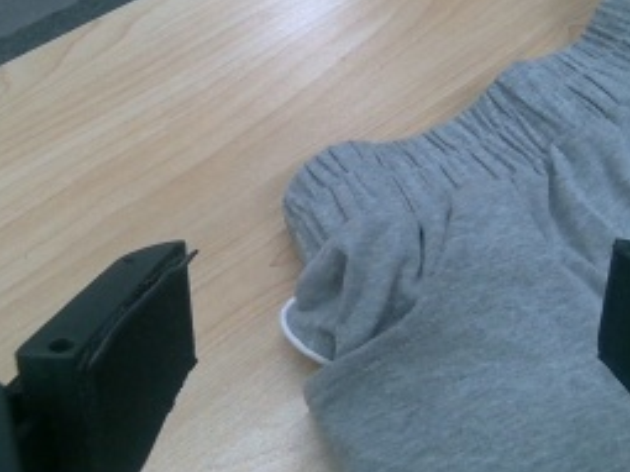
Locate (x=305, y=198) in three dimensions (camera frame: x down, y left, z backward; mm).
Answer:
(-14, 3, -200)

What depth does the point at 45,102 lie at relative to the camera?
27.3 cm

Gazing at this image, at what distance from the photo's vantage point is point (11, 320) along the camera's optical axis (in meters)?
0.214

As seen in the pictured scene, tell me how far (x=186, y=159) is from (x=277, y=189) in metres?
0.047

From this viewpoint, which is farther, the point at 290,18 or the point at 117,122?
the point at 290,18

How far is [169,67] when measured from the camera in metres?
0.281

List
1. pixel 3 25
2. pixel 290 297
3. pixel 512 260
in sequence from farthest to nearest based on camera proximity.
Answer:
1. pixel 3 25
2. pixel 290 297
3. pixel 512 260

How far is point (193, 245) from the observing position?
0.226m

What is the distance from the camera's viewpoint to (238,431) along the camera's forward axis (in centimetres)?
18.7

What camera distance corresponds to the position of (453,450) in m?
0.158

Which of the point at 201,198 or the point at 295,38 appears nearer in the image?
the point at 201,198

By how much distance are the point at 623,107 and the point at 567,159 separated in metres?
0.042

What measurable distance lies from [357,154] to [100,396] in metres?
0.154

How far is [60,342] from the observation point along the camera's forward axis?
66 mm

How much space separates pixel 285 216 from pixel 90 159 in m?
0.105

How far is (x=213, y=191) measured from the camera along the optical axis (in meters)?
0.239

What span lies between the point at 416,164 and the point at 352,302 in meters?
0.075

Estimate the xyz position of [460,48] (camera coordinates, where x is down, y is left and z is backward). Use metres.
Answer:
(-0.098, -0.076, -0.277)

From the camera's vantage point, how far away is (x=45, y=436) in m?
0.064

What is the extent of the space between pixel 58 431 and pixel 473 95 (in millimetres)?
241

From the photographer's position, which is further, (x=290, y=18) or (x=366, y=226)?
(x=290, y=18)

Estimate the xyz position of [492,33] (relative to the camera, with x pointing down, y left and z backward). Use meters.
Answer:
(-0.108, -0.095, -0.281)

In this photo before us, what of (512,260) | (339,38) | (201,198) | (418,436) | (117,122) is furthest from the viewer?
(339,38)
